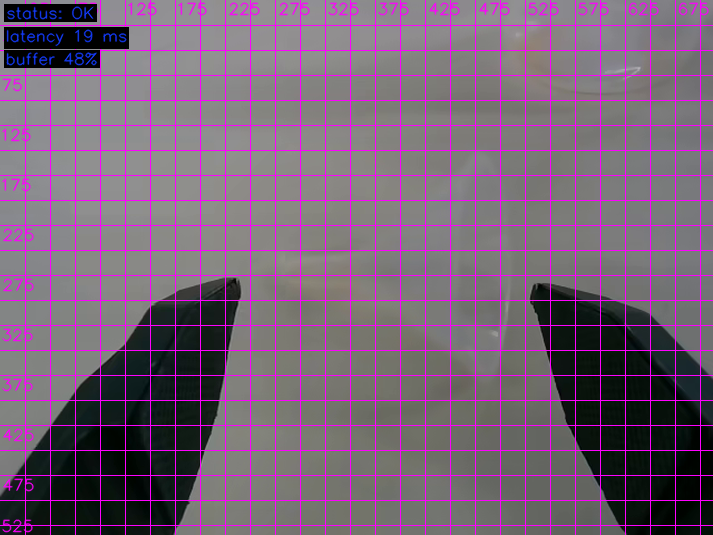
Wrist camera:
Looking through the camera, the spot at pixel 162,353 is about 2.5 in away.
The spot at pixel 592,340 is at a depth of 3.0 in.
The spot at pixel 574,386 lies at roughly 3.2 in from the camera.
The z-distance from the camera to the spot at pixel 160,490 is 2.4 in.
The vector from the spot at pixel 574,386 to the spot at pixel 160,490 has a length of 2.8 in.
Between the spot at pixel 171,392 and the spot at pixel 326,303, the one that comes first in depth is the spot at pixel 171,392.
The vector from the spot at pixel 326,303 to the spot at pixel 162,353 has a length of 3.4 in.
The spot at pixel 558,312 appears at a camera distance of 3.6 in.
